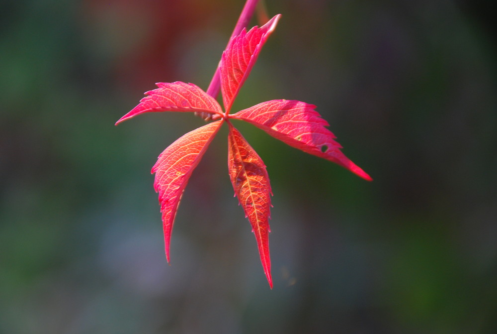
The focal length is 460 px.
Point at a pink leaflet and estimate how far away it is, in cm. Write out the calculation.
Location: (251, 191)
Endpoints: (230, 124), (272, 285)
Apparent span = sqrt((272 - 230)**2 + (285 - 124)**2) = 166 px
Actual span ~ 6.0 cm
Distance = focal length * actual span / apparent span = 460 * 6.0 / 166 = 16.6 cm
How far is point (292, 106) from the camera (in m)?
0.162
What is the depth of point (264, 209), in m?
0.164
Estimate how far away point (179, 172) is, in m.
0.166
